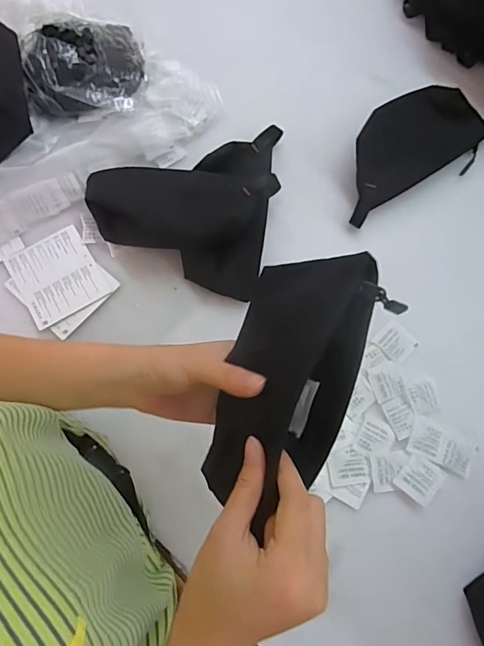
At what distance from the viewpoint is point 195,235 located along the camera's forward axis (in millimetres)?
478

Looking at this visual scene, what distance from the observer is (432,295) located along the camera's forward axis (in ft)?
1.761

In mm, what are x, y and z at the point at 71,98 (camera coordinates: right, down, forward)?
(-206, -268, 533)

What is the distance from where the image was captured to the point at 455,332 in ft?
1.741

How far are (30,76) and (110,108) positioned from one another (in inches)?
3.86

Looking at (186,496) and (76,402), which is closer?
(76,402)

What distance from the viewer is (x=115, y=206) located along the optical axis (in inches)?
19.37

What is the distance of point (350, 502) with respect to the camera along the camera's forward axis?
452 millimetres

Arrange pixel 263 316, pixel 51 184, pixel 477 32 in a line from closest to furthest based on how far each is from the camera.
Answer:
pixel 263 316 → pixel 51 184 → pixel 477 32

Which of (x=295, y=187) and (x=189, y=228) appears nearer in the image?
(x=189, y=228)

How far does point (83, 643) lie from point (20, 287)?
0.390 meters

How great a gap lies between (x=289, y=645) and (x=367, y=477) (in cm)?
17.7

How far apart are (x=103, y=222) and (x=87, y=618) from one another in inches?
15.44

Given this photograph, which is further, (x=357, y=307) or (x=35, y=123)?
(x=35, y=123)

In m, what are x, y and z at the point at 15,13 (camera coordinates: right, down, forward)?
(-0.279, -0.377, 0.543)

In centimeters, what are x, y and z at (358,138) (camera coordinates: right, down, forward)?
(13.5, -21.5, 53.6)

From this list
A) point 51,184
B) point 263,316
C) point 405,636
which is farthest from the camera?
point 51,184

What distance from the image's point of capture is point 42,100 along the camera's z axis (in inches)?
20.96

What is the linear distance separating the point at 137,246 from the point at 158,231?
0.100 feet

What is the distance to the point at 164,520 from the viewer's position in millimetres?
455

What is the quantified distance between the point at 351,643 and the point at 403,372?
0.274m

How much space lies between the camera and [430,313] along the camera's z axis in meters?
0.527

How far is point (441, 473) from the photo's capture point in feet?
1.517
